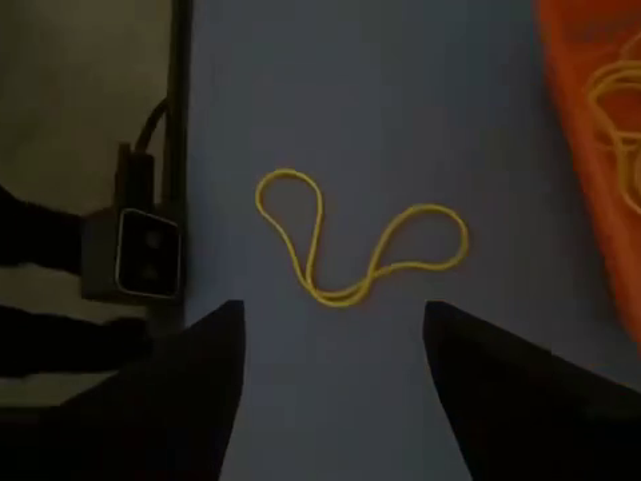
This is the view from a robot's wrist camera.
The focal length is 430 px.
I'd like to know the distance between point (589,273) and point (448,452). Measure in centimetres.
About 9.4 cm
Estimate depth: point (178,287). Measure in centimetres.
About 23.2 cm
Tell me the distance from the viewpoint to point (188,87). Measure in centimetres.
About 27.2 cm
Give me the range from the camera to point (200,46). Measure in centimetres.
About 27.6 cm
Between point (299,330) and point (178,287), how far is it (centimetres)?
About 7.1 cm
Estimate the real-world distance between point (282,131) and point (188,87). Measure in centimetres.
About 7.7 cm
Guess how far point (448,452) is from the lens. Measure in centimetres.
About 18.4 cm
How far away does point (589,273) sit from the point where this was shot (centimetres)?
About 18.2 cm
